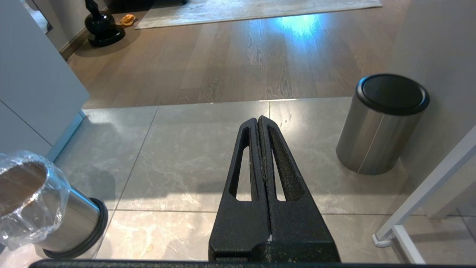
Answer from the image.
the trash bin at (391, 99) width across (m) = 0.209
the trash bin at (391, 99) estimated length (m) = 0.357
